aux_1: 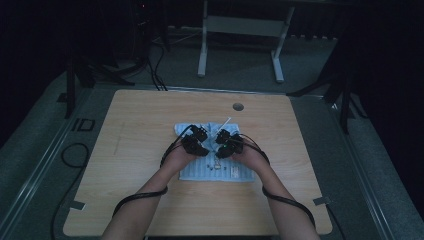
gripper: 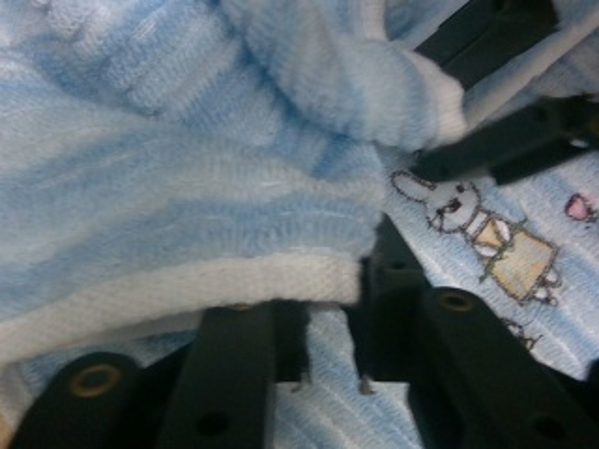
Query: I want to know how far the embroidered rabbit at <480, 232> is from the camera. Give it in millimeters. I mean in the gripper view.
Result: 132 millimeters
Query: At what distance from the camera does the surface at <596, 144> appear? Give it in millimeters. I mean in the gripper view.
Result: 89 millimeters
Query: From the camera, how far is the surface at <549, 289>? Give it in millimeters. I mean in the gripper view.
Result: 132 millimeters
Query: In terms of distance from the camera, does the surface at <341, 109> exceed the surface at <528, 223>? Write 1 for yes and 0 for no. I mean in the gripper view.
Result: 0
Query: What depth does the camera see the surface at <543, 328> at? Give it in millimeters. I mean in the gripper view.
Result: 130 millimeters
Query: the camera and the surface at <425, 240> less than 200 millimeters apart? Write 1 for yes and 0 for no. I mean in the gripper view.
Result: 1
